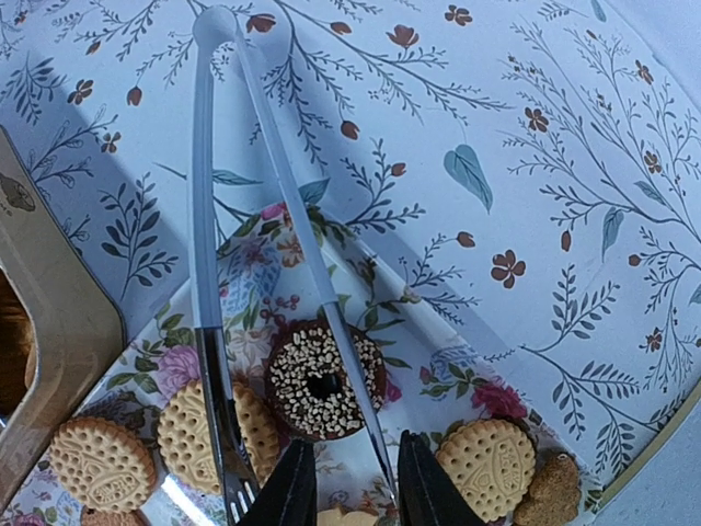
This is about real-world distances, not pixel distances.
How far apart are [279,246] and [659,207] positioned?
0.214 m

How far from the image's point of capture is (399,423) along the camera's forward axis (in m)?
0.140

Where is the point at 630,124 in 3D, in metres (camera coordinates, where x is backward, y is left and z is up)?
(-0.174, -0.170, 0.083)

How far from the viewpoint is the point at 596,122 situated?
0.171m

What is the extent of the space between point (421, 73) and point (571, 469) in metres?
0.194

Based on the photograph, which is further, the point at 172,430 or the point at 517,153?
the point at 517,153

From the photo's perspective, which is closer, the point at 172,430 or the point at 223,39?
the point at 172,430

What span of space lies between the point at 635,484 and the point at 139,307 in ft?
0.894

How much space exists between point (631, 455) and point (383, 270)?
0.587 feet

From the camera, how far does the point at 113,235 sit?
0.144 metres

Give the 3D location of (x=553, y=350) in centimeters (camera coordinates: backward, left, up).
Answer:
(-15.2, -9.3, -4.1)

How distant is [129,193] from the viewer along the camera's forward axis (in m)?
0.147

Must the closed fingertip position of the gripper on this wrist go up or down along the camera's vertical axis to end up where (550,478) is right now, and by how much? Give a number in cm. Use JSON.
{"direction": "down", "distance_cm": 3.8}

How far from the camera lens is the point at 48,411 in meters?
0.097

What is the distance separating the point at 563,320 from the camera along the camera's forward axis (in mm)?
154

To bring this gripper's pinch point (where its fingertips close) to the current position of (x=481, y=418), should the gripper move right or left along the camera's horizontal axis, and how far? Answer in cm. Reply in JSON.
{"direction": "right", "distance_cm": 5.4}

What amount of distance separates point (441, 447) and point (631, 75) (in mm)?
255

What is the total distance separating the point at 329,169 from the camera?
0.507ft

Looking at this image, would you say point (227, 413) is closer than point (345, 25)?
Yes

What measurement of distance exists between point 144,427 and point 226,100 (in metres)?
0.151

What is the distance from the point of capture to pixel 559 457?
125 mm

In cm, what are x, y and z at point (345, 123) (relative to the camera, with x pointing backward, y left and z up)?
(-15.8, 0.3, 6.1)

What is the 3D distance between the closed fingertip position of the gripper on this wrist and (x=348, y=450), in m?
0.049

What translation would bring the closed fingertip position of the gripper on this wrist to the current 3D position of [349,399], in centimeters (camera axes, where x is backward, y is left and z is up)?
(-3.0, 0.2, 0.4)

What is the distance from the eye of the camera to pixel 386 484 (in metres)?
0.135
